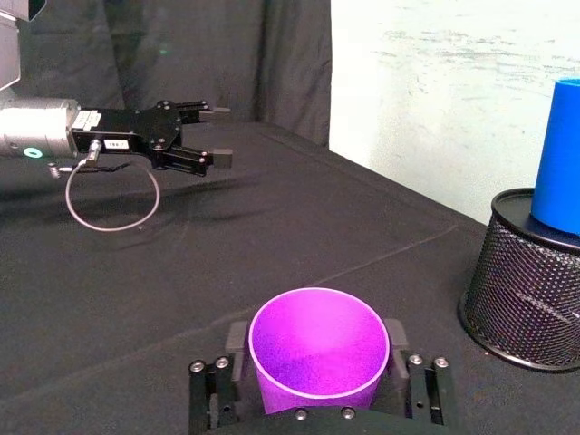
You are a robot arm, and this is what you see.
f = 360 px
(1) Is the distance from the camera to the spot at pixel (172,185) greater than the distance to the spot at pixel (374,20)? Return JSON.
Solution: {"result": false}
(2) Compute the depth of the spot at pixel (510,137) in camera coordinates. Answer in meters. Return JSON.
Solution: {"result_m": 0.637}
(3) distance from the spot at pixel (310,227) to the spot at pixel (172,185) in meters? Return JSON.
Solution: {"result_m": 0.228}
